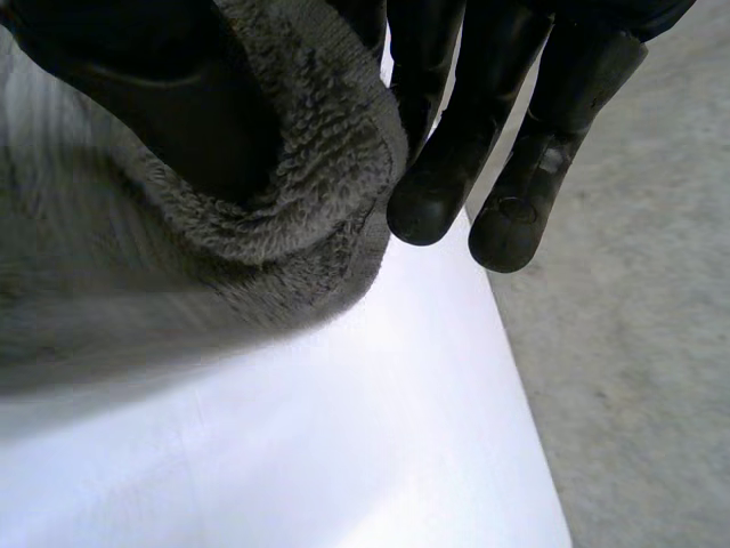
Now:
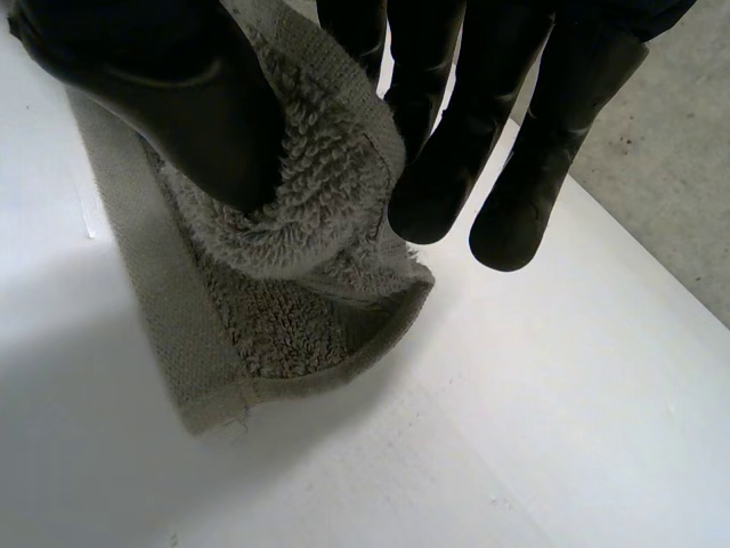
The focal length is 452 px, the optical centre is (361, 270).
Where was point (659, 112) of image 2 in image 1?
[566, 256]
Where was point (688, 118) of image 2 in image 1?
[583, 272]
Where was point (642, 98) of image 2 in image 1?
[560, 239]
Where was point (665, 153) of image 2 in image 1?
[556, 290]
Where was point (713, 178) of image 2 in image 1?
[579, 326]
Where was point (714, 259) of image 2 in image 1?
[553, 385]
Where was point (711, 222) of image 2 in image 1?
[563, 357]
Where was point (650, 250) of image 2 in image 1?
[515, 356]
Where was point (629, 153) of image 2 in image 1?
[532, 275]
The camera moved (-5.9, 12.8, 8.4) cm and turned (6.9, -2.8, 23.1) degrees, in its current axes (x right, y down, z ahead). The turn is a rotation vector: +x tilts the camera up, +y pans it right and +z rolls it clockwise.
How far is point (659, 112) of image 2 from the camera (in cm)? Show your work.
In image 1: (566, 256)
Lens distortion: small
With the camera's turn undone = (566, 256) rotated by (-6.9, 2.8, -23.1) degrees = (579, 224)
Parallax in y = 224 - 112 = 112 px
Pixels from centre = 224 - 270 = -46 px
Depth = (focal length * move down - pixels from centre * move ahead) / parallax = (452 * 12.8 - (-46) * 8.4) / 112 = (5785.6 - (-386.4)) / 112 = 6172 / 112 = 55.1 cm
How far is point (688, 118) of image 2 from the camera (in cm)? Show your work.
In image 1: (583, 272)
Lens distortion: small
With the camera's turn undone = (583, 272) rotated by (-6.9, 2.8, -23.1) degrees = (603, 232)
Parallax in y = 232 - 118 = 114 px
Pixels from centre = 232 - 270 = -38 px
Depth = (focal length * move down - pixels from centre * move ahead) / parallax = (452 * 12.8 - (-38) * 8.4) / 114 = (5785.6 - (-319.2)) / 114 = 6104.8 / 114 = 53.6 cm
